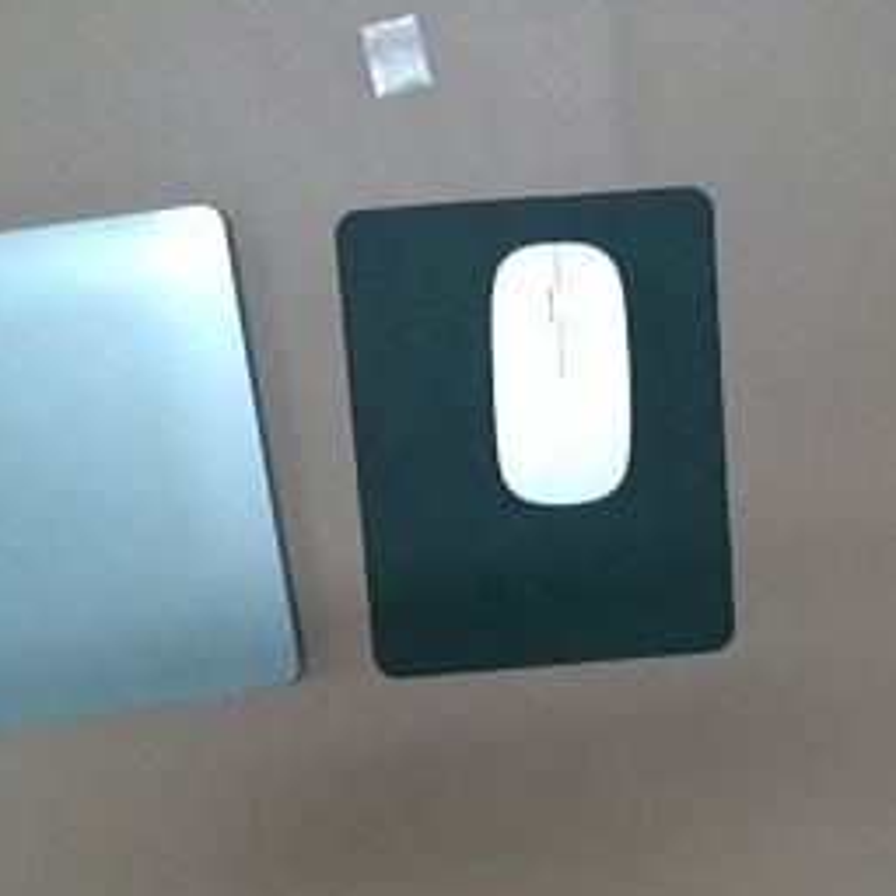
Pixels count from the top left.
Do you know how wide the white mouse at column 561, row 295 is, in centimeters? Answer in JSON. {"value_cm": 5.8}
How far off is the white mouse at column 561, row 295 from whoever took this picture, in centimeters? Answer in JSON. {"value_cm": 58.8}
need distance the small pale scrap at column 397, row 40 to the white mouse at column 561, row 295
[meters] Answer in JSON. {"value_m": 0.127}
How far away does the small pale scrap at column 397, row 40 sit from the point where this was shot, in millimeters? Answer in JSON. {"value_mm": 569}
